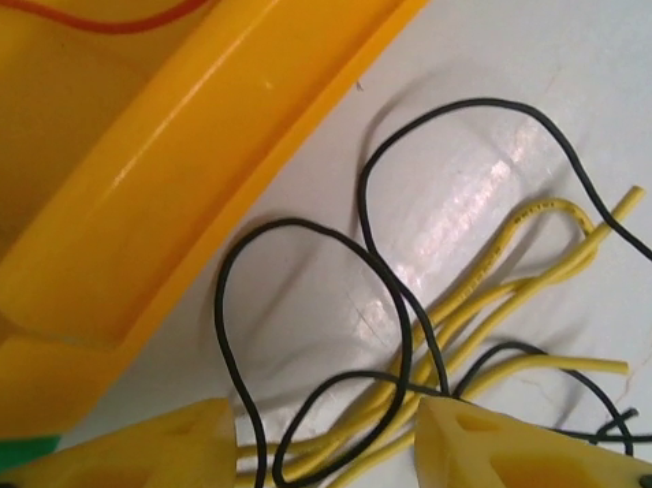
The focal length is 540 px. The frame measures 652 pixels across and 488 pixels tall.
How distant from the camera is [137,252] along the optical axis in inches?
2.70

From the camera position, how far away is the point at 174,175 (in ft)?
0.218

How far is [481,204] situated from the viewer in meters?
0.127

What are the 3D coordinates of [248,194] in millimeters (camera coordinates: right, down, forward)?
(-11, -7, 78)

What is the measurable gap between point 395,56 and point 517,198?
0.045 meters

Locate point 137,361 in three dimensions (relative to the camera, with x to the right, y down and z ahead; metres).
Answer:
(-0.039, 0.024, 0.111)

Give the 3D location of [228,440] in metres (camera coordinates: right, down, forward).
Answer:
(-0.016, 0.033, 0.090)

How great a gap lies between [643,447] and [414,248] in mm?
93

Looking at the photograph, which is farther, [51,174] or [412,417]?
[412,417]

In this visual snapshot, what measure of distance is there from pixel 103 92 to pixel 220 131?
4.1 cm

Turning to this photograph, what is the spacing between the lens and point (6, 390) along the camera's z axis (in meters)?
0.061

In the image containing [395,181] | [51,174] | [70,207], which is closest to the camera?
[70,207]

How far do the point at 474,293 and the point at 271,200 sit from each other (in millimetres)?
54

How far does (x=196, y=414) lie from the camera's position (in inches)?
3.31

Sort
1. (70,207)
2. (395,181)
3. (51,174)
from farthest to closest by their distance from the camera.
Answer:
(395,181), (51,174), (70,207)

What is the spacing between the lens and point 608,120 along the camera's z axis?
0.133 meters

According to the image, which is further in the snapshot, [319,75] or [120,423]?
[120,423]

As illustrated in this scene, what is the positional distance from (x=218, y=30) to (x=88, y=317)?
3.9 cm

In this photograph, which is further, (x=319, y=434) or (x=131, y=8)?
(x=319, y=434)

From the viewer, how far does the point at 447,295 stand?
0.421ft

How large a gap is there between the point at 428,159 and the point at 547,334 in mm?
56

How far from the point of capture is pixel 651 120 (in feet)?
0.448

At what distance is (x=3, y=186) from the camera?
9.4cm
